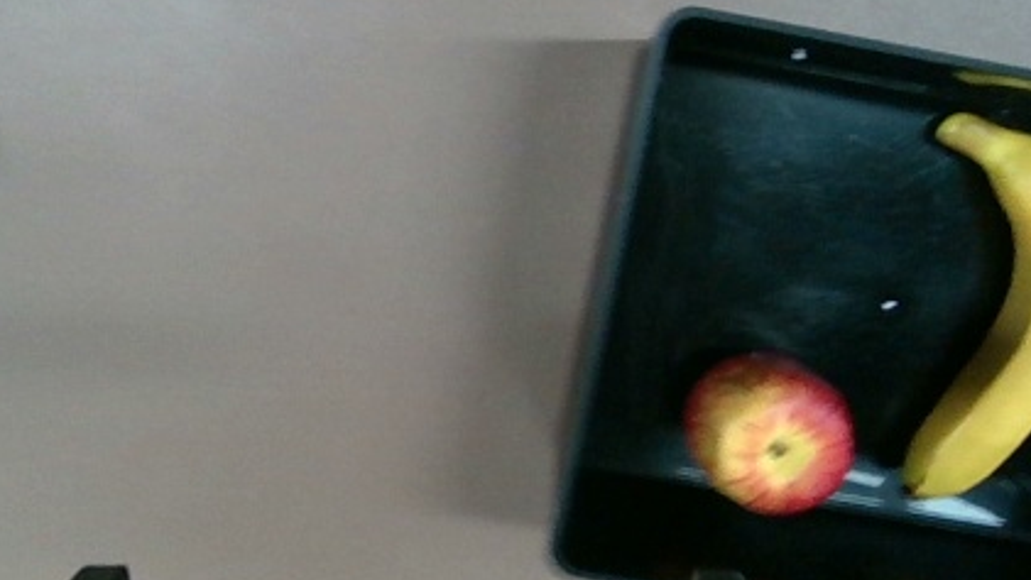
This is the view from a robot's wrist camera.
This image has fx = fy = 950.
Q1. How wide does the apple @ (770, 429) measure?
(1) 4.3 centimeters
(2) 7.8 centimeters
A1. 2

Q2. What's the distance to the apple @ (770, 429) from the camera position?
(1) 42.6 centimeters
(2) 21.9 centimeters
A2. 1

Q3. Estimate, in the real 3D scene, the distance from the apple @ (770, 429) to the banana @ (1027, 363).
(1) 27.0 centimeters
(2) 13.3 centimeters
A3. 2

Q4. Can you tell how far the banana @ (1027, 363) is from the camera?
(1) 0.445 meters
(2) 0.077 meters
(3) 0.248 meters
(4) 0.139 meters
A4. 1

